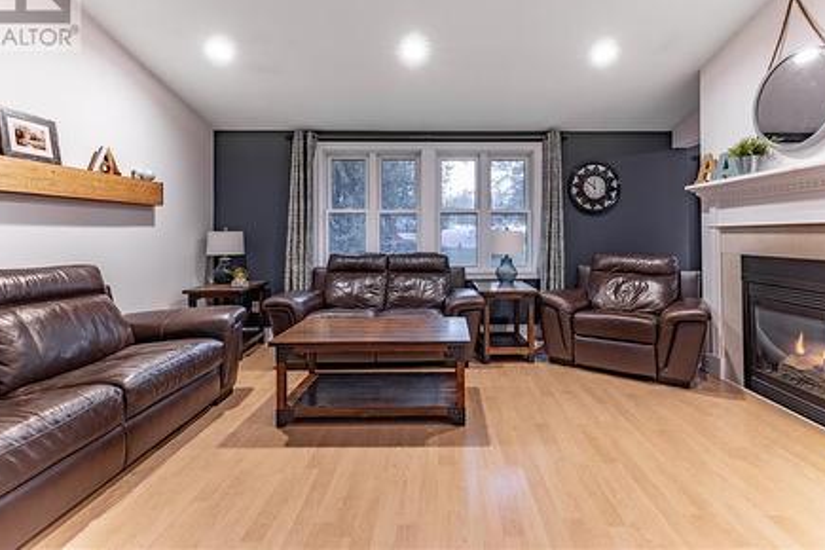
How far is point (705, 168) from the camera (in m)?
3.793
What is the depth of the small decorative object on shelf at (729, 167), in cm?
340.4
